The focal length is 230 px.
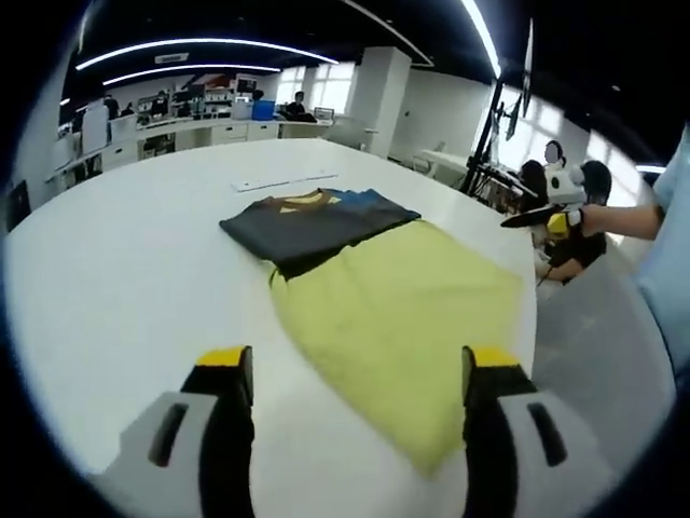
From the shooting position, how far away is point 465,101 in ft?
11.786

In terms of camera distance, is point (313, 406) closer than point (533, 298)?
Yes

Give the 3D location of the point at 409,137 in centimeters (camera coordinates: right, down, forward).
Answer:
(120.6, -261.9, 457.9)

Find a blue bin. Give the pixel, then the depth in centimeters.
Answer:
[262,109], 197.8 centimeters

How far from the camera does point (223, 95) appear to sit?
14.779 ft

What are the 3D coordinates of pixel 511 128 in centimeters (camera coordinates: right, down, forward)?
(118.5, -94.6, 123.1)

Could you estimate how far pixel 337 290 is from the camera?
0.778 ft

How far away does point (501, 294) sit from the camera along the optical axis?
29.5cm

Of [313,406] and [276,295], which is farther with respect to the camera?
[276,295]

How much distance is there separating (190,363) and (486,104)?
5.323 m

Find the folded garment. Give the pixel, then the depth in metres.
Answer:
(316, 225), 0.331 metres

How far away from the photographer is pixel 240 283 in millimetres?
219

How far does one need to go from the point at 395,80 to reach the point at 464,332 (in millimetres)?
4683

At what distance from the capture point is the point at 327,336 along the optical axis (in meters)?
0.189

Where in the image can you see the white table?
(119,291)

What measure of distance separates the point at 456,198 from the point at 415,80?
5095 millimetres

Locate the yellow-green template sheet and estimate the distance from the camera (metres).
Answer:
(404, 318), 0.223 metres

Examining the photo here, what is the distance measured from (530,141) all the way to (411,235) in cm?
477.5

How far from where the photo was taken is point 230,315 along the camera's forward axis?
0.183 m

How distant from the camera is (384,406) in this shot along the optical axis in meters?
0.145

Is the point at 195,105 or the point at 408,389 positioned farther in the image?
the point at 195,105
